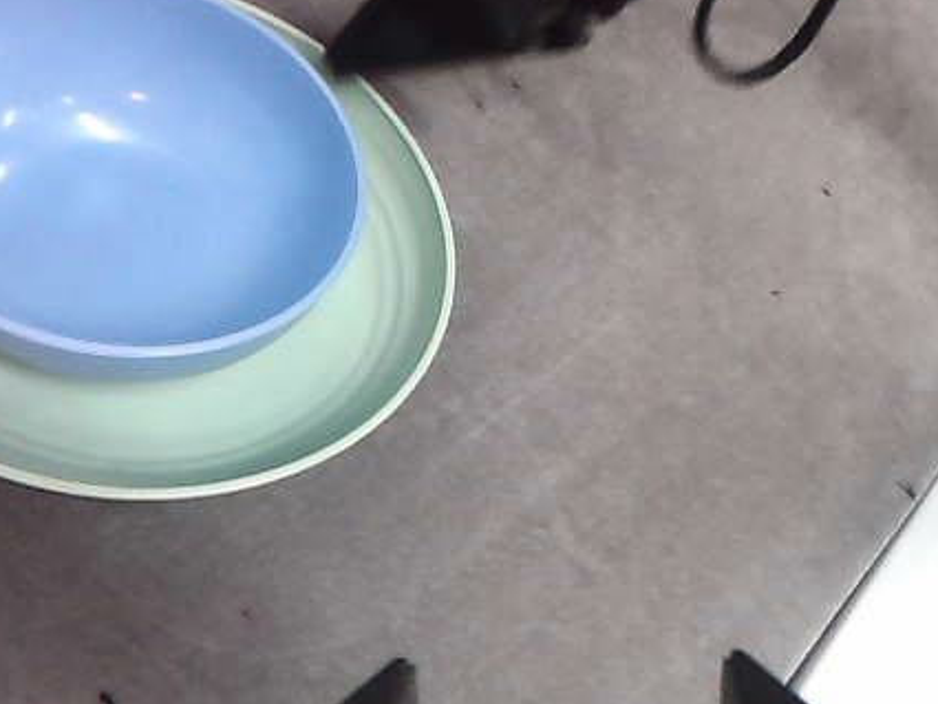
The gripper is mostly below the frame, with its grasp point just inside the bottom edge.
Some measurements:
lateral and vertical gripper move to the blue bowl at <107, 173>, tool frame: 16 cm left and 4 cm up
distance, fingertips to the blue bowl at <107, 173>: 29 cm
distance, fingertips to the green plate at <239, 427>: 22 cm
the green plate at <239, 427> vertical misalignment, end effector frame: 3 cm down
